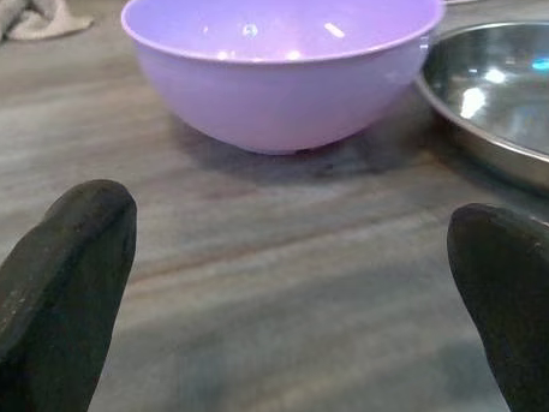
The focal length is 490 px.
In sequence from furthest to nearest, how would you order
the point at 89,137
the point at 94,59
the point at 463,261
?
the point at 94,59 > the point at 89,137 > the point at 463,261

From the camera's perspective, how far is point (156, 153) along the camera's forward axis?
232 mm

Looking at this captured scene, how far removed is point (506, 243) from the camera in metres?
0.08

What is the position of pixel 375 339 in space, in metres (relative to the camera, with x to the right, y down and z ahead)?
(0.030, 0.040, 0.150)

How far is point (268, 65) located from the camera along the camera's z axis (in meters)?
0.17

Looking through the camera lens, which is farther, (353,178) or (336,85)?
(353,178)

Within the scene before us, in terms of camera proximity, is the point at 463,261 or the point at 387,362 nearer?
the point at 463,261

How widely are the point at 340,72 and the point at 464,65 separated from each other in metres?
0.11

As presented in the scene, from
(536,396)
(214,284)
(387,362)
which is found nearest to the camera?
(536,396)

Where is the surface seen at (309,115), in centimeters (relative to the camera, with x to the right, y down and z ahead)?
(1.3, -3.5, 18.8)

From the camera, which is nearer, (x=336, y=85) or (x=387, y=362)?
(x=387, y=362)

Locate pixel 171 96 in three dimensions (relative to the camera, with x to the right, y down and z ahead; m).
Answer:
(-0.044, -0.046, 0.203)

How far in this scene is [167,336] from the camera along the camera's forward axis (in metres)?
0.15

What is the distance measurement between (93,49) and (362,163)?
0.748 ft

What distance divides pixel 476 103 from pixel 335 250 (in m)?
0.12

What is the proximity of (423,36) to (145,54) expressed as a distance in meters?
0.11

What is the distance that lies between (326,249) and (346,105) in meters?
0.06

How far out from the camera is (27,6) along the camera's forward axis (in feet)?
1.22

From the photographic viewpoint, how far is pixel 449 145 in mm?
227

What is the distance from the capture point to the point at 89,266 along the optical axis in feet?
0.24

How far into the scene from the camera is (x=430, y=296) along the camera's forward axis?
0.532 feet

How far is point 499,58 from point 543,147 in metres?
0.07

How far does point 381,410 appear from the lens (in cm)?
13.4
